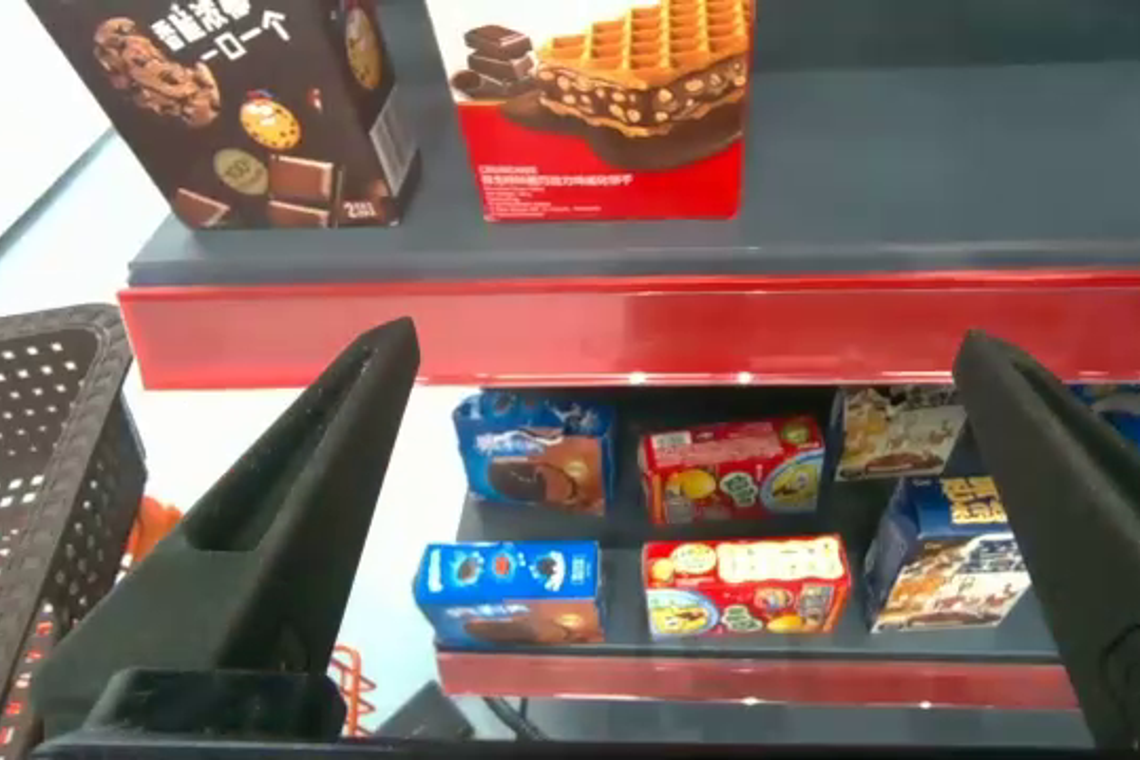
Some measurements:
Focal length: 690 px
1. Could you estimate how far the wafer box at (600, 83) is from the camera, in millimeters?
219 mm
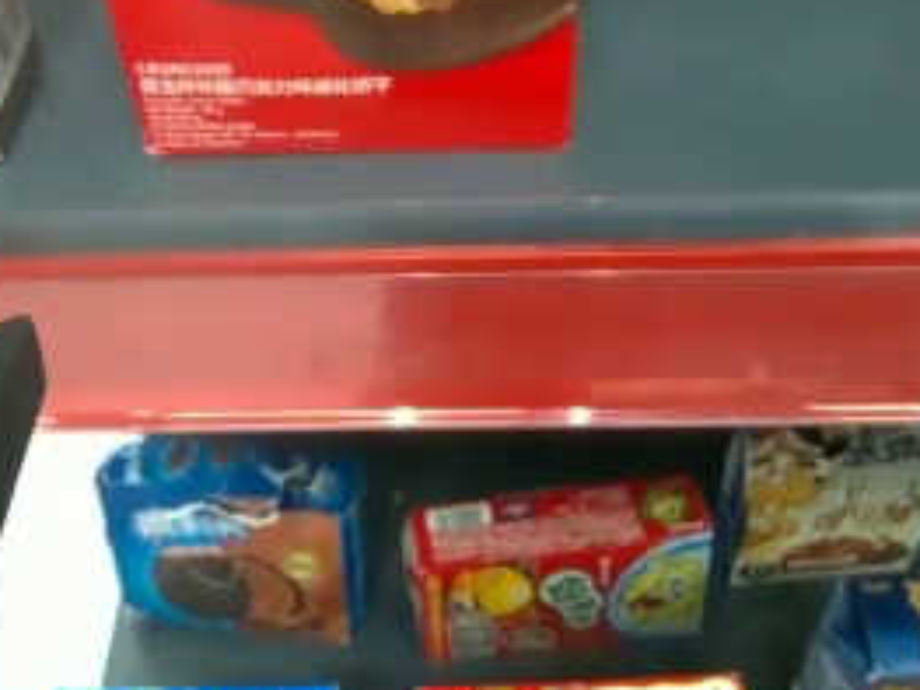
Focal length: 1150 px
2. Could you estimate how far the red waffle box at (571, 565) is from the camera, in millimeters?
560 mm
